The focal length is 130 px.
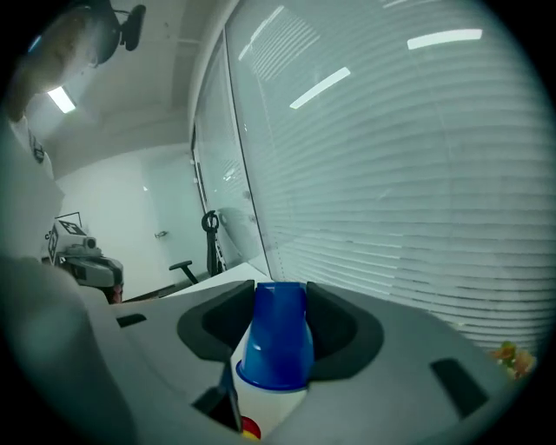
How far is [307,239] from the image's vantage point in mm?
364

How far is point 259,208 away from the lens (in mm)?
504

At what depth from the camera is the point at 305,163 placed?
0.302 meters

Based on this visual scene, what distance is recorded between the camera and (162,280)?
5.439 feet

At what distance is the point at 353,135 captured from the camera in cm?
19.6

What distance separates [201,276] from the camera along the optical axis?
204.9 cm

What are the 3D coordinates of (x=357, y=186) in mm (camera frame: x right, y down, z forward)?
(147, -63, 221)

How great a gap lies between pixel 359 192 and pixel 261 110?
15.80 inches

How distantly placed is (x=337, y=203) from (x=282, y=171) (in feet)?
0.614

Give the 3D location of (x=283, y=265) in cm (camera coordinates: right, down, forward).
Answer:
(1.8, 17.5, 49.1)

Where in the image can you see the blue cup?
(279,340)

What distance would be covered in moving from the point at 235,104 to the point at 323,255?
68.1cm

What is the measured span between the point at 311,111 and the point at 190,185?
2421 mm

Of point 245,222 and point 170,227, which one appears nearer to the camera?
point 245,222

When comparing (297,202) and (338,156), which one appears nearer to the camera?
(338,156)

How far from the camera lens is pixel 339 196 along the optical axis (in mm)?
258

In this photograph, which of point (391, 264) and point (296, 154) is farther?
point (296, 154)

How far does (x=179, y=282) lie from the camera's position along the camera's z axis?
1835 millimetres
